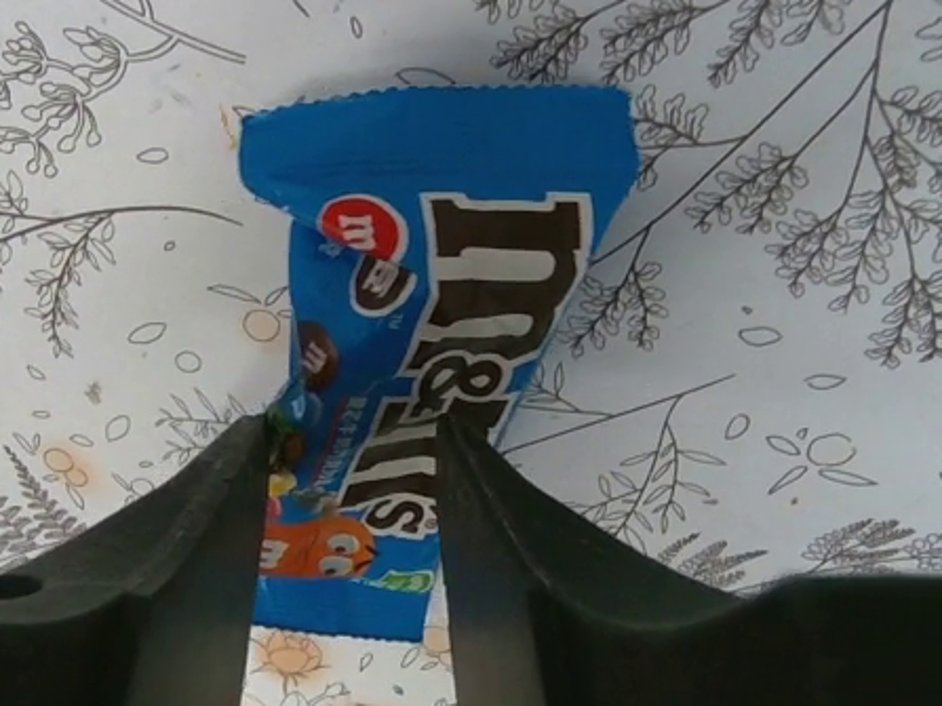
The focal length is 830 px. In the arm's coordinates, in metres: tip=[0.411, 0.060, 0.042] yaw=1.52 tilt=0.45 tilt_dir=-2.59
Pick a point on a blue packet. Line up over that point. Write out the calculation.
Blue packet: at (452, 209)
Spot straight below the gripper: (350, 434)
Gap right in the image ≈ 0.016 m
Gap up in the image ≈ 0.044 m
Image right, in the arm's axes = (cos(yaw), sin(yaw)) = (cos(1.52), sin(1.52)) = (0.051, 0.999)
Image up, in the arm's axes = (-sin(yaw), cos(yaw)) = (-0.999, 0.051)
Move = gap right × image right + gap up × image up = 0.016 × (0.051, 0.999) + 0.044 × (-0.999, 0.051) = (-0.043, 0.018) m
Target = tip + move = (0.411, 0.060) + (-0.043, 0.018) = (0.368, 0.078) m
Length of the move = √((-0.043)² + 0.018²) = 0.047 m
Lined up before the move (within 0.02 m)? 0.047 ≥ 0.02, so no
